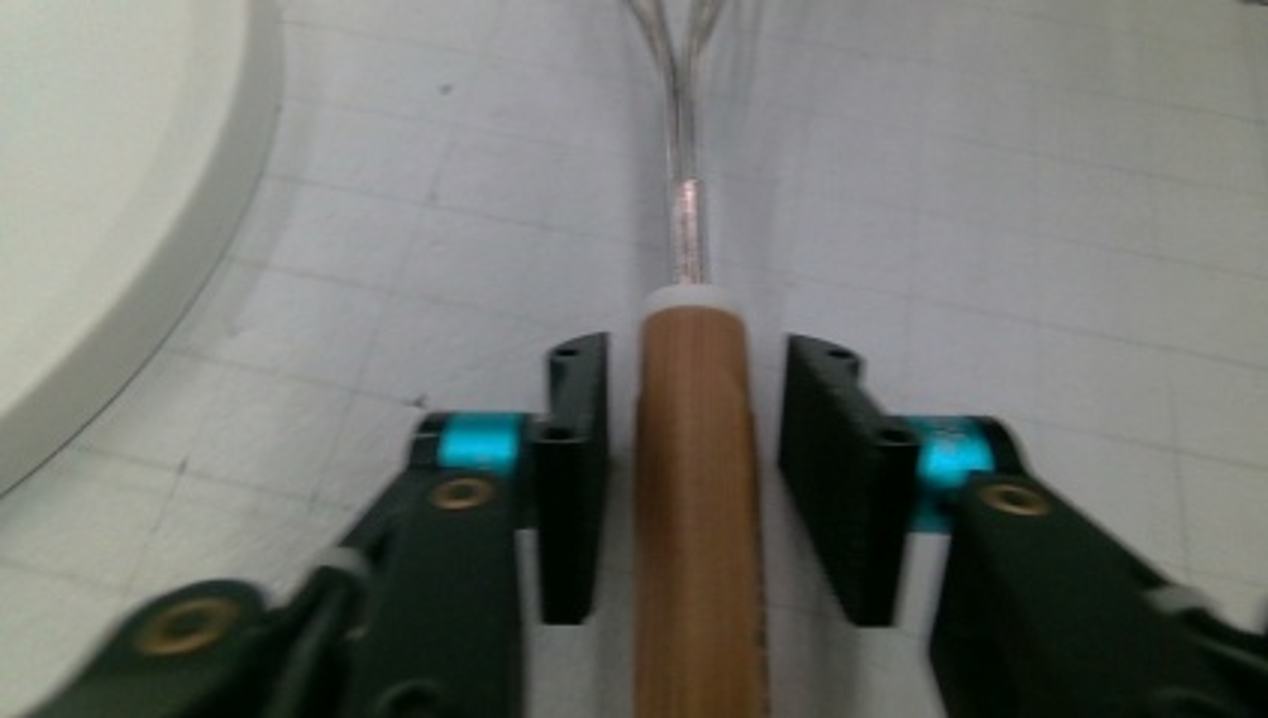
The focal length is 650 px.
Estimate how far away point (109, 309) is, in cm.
10.8
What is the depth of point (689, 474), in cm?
7.7
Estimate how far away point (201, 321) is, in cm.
11.9
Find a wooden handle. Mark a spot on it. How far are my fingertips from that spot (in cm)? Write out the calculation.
Where the fingertips would meet: at (689, 402), depth ≈ 11.4 cm
Wooden handle: at (701, 650), depth ≈ 7.1 cm
Ahead = object depth - fingertip depth = 7.1 - 11.4 = -4.3 cm
Right of the fingertips ≈ -0.2 cm
Down from the fingertips ≈ 2.4 cm
Total distance = √(ahead² + right² + down²) = √((-4.3)² + (-0.2)² + 2.4²) = 4.9 cm
